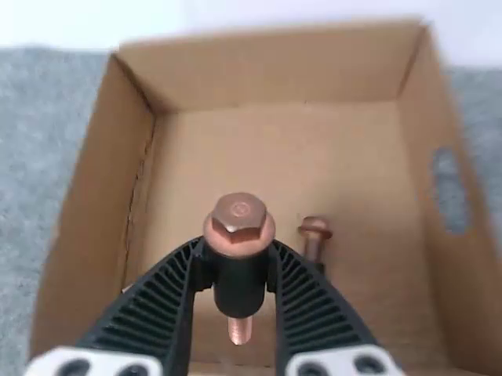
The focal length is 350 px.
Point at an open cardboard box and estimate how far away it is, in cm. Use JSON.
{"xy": [274, 63], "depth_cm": 23.1}
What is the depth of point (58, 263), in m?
0.17
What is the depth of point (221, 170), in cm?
25.6
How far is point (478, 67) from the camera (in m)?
0.28
